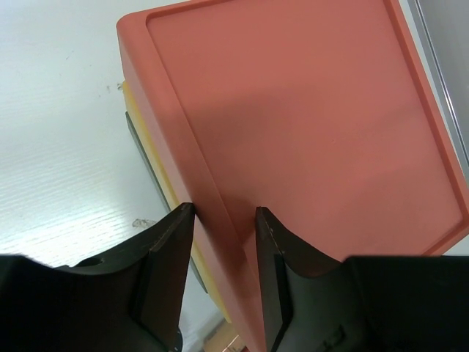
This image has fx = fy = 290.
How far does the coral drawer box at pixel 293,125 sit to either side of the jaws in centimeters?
3.9 right
